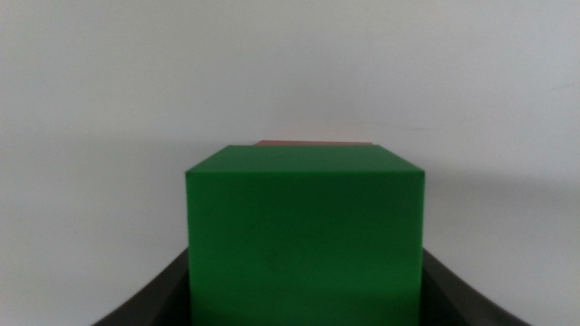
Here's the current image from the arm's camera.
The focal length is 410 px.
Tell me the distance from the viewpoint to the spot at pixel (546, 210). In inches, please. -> Approximately 7.1 in.
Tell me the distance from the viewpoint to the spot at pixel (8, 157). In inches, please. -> Approximately 7.9 in.
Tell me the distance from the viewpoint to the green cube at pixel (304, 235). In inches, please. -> Approximately 3.6 in.
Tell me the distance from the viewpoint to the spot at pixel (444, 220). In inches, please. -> Approximately 7.3 in.
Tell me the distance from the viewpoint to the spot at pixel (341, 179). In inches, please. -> Approximately 3.5 in.
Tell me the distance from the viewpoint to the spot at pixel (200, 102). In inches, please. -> Approximately 7.3 in.
